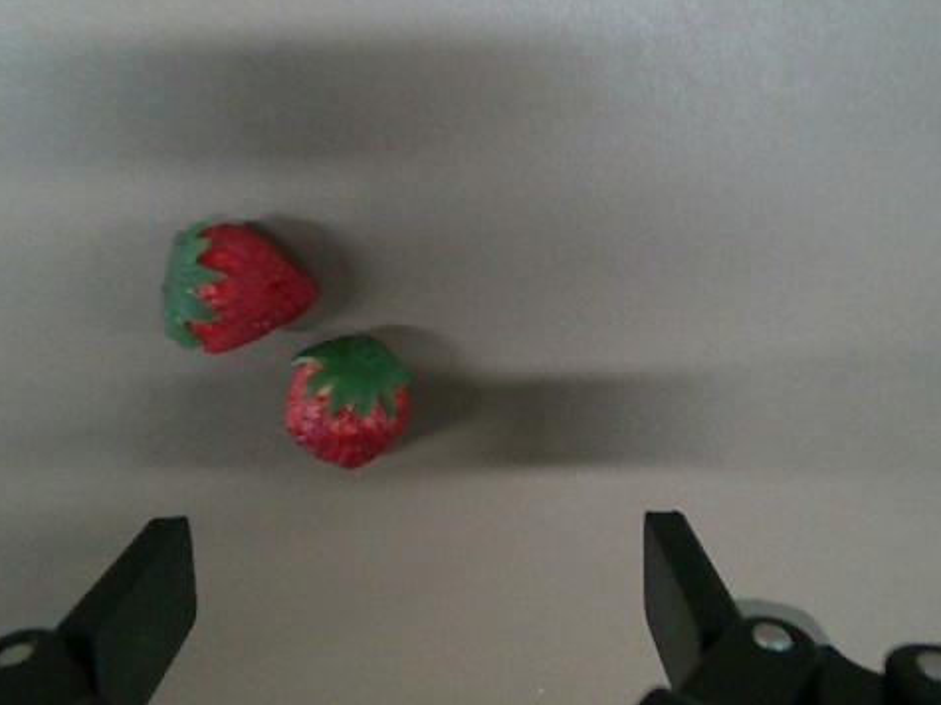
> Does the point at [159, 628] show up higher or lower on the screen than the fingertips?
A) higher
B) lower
B
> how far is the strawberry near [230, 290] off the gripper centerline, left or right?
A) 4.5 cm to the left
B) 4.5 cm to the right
A
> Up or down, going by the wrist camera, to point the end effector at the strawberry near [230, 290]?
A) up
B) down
A
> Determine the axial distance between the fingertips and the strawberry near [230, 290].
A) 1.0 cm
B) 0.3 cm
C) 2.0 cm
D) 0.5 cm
C
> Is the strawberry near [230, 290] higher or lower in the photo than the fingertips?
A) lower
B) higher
B
